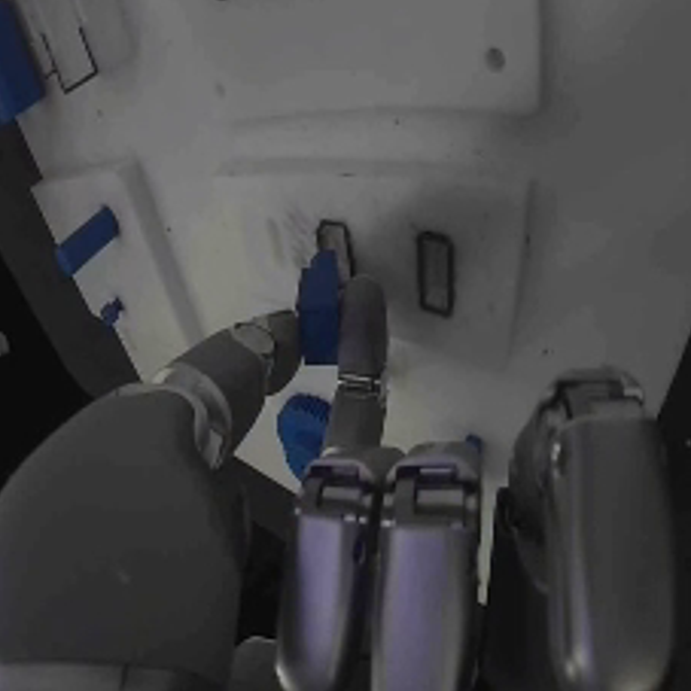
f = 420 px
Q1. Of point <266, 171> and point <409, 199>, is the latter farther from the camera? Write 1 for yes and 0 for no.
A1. 0

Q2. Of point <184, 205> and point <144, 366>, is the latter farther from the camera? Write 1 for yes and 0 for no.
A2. 1

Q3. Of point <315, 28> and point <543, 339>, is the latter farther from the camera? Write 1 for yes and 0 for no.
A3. 1

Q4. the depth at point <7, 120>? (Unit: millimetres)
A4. 177 millimeters

